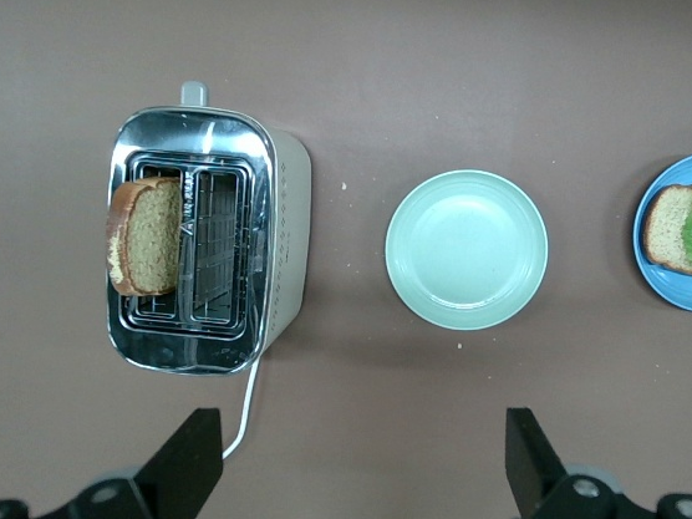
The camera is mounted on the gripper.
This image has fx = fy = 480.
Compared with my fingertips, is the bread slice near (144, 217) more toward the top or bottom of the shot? top
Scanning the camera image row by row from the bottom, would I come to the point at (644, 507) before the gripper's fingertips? yes
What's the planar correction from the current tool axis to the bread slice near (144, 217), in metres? left: 0.206 m and up: 0.056 m
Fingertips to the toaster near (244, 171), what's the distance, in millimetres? ~316 mm
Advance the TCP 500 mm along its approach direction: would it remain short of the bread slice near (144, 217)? no
